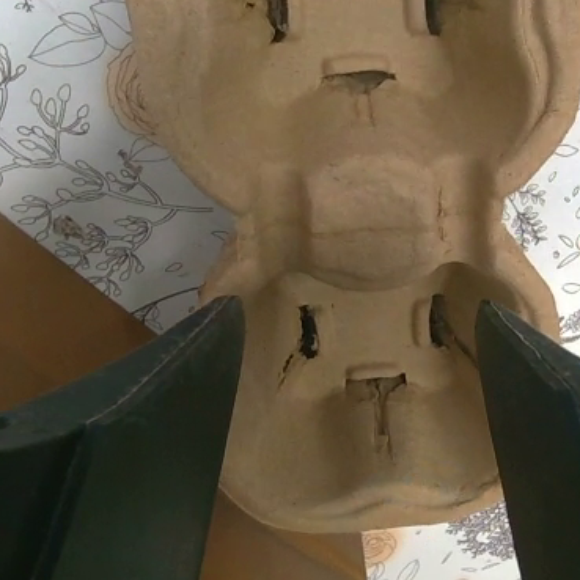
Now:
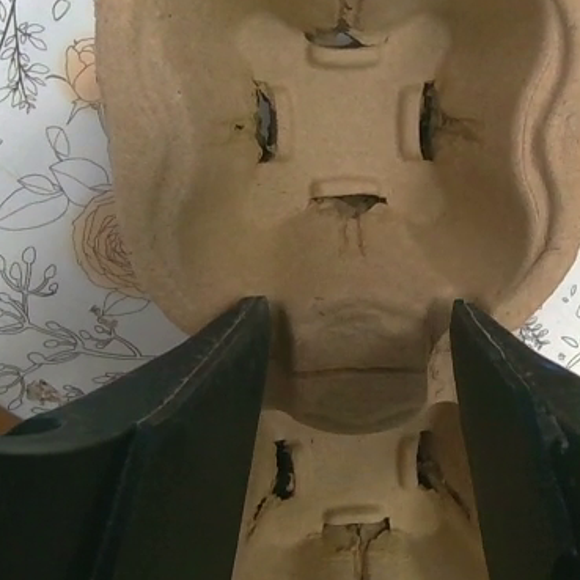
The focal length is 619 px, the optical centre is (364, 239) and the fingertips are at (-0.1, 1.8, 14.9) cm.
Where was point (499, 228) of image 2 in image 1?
[501, 94]
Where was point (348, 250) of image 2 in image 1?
[359, 122]
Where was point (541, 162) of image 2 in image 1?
[541, 26]
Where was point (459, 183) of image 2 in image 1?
[464, 54]
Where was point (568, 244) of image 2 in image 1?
[566, 106]
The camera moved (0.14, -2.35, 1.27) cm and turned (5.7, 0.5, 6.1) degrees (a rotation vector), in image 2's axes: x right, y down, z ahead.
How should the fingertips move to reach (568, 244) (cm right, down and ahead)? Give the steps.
In image 1: (566, 106)
Lens distortion: small
Without the rotation = (566, 106) rotated by (-5.7, -0.5, -6.1) degrees = (545, 150)
Shift in y = 150 - 244 = -94 px
Pixels from centre = 150 - 239 = -89 px
Depth = (focal length * move down - pixels from centre * move ahead) / shift = (619 * (-2.35) - (-89) * 1.27) / (-94) = (-1454.65 - (-113.03)) / (-94) = -1341.62 / (-94) = 14.3 cm
Right of the camera = (x - centre x) * depth / focal length = (568 - 364) * 14.3 / 619 = 4.7 cm
Down from the camera = (y - centre y) * depth / focal length = (244 - 239) * 14.3 / 619 = 0.1 cm
Offset = (right, down, depth) - fingertips = (4.7, 0.1, 14.3) - (-0.1, 1.8, 14.9) = (4.8, -1.7, -0.6) cm
Between the fingers? maybe
